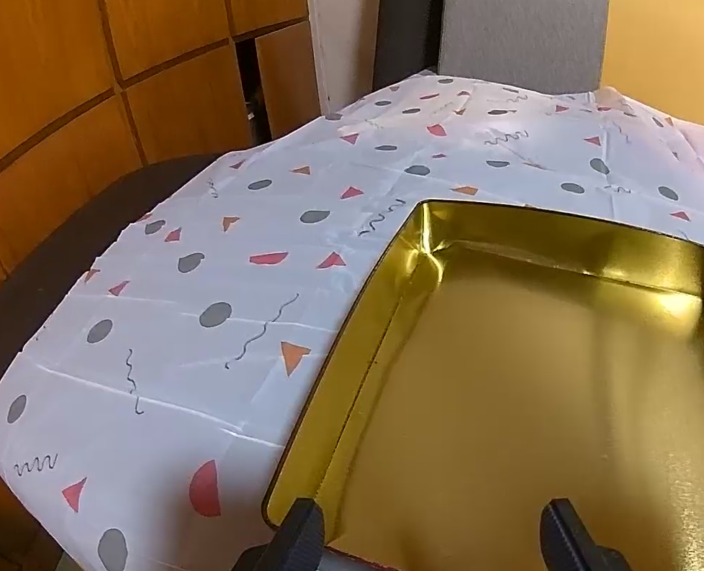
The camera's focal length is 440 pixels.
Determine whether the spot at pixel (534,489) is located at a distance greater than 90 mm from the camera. yes
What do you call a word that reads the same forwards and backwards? A palindrome
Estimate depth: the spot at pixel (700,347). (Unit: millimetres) The depth is 249 mm.
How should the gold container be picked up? Grip a side wall and keep it level
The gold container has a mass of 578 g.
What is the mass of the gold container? 578 g
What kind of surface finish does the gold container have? It has a smooth, shiny finish that reflects the light.
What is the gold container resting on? The gold container is on a white cover printed with colourful shapes.
